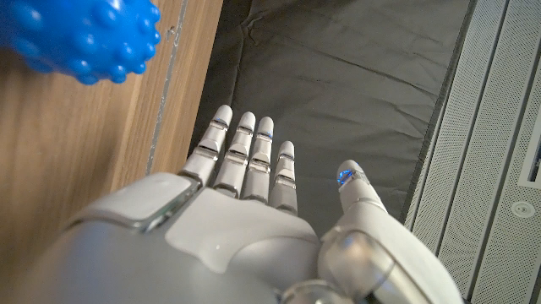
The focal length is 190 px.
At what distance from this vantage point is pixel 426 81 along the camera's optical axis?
27.39 inches

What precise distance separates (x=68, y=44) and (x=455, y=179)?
5.514 ft

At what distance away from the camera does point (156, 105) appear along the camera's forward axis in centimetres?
26.4

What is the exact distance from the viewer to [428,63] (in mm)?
688

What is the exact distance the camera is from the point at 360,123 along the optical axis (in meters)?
0.66

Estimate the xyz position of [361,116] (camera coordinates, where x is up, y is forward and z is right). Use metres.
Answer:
(0.137, 0.655, 0.305)

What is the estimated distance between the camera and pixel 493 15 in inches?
42.57

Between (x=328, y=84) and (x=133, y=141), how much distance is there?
55.9 centimetres

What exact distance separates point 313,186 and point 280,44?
43.5 centimetres

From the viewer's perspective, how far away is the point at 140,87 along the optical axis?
0.21 metres

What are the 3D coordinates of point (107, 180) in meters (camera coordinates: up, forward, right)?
(-0.021, 0.193, -0.170)

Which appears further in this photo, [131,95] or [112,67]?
[131,95]

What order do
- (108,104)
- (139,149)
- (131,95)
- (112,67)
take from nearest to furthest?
(112,67)
(108,104)
(131,95)
(139,149)

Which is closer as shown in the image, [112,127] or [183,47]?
[112,127]

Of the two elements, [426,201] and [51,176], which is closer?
[51,176]

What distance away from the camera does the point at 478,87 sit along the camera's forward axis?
1137 millimetres

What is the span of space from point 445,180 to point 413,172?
69.1 centimetres

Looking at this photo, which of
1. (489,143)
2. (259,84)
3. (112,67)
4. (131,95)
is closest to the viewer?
(112,67)

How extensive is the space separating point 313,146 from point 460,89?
1.16 m

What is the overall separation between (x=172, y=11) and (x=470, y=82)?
5.253ft

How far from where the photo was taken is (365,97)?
0.65m

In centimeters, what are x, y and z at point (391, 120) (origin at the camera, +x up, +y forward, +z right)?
(13.0, 68.7, 43.1)

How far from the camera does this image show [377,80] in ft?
2.13
